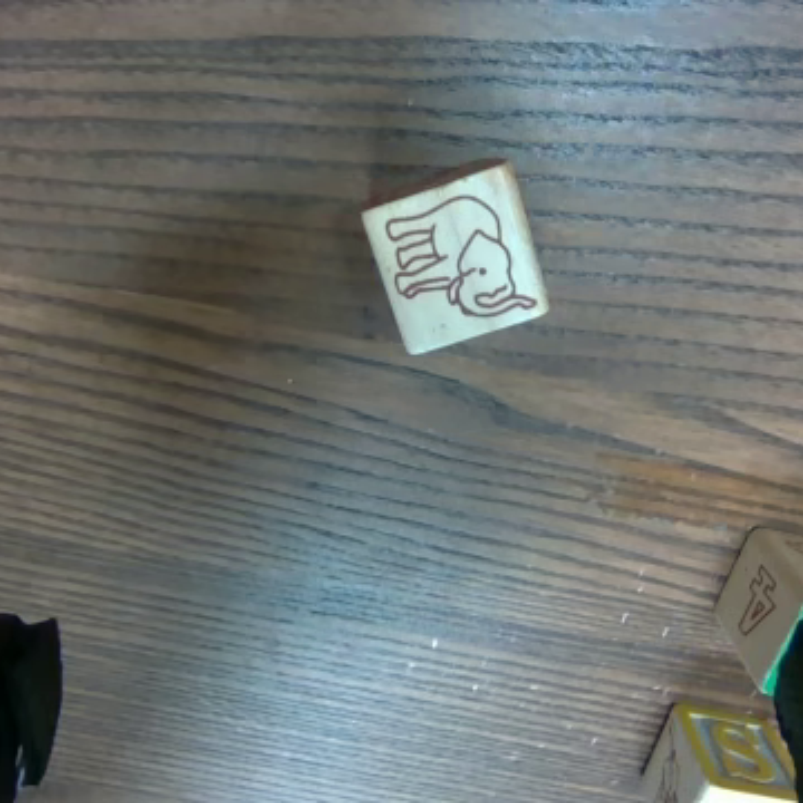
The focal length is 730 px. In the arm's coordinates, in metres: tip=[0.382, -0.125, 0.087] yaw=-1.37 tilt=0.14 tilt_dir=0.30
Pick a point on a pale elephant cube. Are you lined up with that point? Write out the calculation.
Pale elephant cube: pixel (456, 262)
Going straight down, the gripper lands at: (393, 420)
Offset right in the picture ≈ 0.012 m
Offset up in the picture ≈ 0.043 m
Picture right, in the arm's axes = (cos(yaw), sin(yaw)) = (cos(-1.37), sin(-1.37)) = (0.199, -0.980)
Picture up, in the arm's axes = (-sin(yaw), cos(yaw)) = (0.980, 0.199)
Move = offset right × picture right + offset up × picture up = 0.012 × (0.199, -0.980) + 0.043 × (0.980, 0.199) = (0.045, -0.003) m
Target = tip + move = (0.382, -0.125) + (0.045, -0.003) = (0.427, -0.128) m
Distance to move = √(0.045² + (-0.003)²) = 0.045 m
Lined up (within 0.02 m)? 0.045 ≥ 0.02, so no
